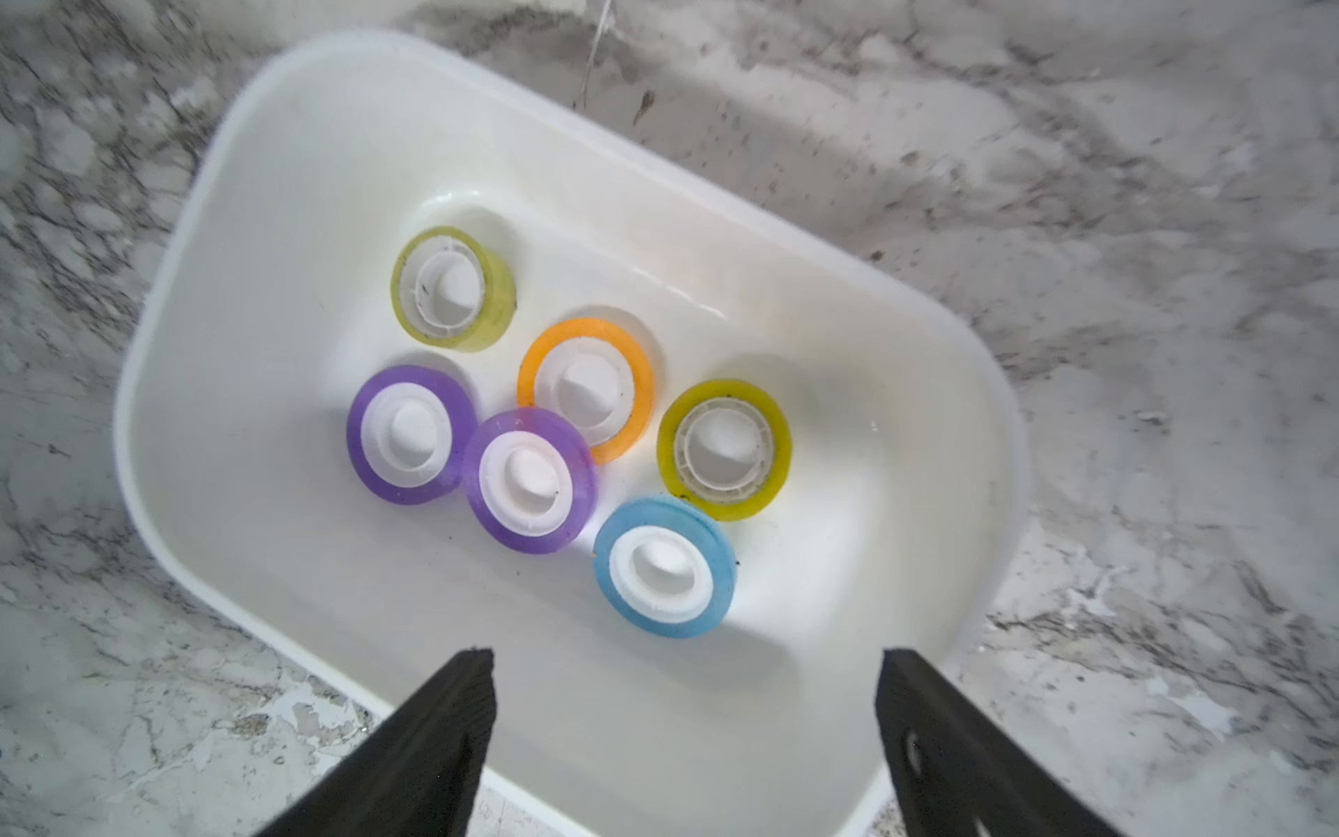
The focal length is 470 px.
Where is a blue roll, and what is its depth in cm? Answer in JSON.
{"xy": [662, 547], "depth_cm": 18.8}
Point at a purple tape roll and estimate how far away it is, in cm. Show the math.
Position in the image: (411, 425)
Edges: (388, 500), (428, 368)
Span in the image = sqrt((428 - 388)^2 + (500 - 368)^2) = 138 px
Real span: about 5.3 cm
Distance from the camera = focal length * real span / span in the image = 470 * 5.3 / 138 = 18.1 cm
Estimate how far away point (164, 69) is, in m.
0.206
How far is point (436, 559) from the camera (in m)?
0.194
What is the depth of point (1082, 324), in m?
0.171
